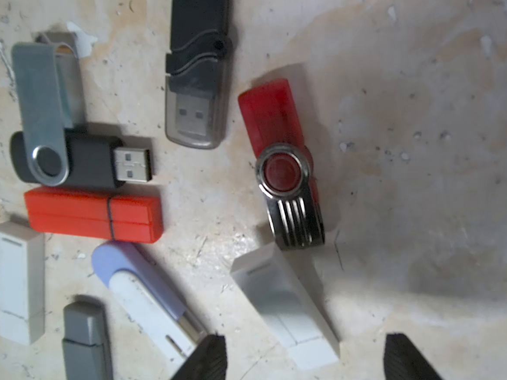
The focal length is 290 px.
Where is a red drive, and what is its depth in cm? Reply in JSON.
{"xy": [266, 104], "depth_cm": 9.5}
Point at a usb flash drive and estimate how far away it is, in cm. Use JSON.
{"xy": [200, 42], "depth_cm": 9.4}
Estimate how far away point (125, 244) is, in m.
0.12
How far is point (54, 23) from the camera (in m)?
0.11
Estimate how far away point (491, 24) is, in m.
0.09
